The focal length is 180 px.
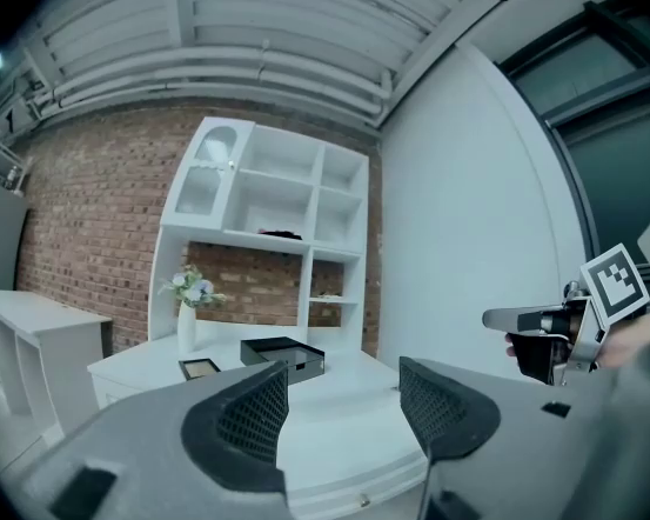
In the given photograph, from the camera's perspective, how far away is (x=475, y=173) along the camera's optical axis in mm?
621

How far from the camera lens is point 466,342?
0.57 metres

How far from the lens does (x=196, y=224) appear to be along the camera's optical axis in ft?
2.19

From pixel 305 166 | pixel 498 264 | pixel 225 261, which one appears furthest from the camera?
pixel 305 166

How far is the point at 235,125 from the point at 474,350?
60.95 inches

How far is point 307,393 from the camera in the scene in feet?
1.32

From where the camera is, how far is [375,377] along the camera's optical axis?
51.3 cm

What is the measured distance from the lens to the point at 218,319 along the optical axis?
89.9 cm

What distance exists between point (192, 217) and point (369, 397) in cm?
92.9

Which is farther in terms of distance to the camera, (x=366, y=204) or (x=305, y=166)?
(x=305, y=166)

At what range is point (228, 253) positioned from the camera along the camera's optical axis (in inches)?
38.45

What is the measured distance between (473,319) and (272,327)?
3.220ft

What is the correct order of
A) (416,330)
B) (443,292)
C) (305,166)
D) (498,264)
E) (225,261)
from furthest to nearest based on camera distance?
(305,166)
(225,261)
(416,330)
(443,292)
(498,264)

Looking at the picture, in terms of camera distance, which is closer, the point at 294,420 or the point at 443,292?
the point at 294,420

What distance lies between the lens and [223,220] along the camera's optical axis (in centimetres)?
72.3

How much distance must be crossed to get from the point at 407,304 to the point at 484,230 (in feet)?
1.90

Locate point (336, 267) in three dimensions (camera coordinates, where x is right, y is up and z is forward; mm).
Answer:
(76, -49, 1148)

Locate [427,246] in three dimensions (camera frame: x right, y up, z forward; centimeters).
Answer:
(55.6, 8.1, 88.1)

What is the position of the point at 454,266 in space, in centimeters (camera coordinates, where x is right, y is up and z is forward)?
(59.6, -2.2, 70.1)

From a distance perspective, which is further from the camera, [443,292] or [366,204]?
[366,204]

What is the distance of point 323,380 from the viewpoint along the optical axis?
0.48 meters

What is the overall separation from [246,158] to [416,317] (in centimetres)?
126.7

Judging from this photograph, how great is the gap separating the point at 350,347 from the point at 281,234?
65.4 centimetres
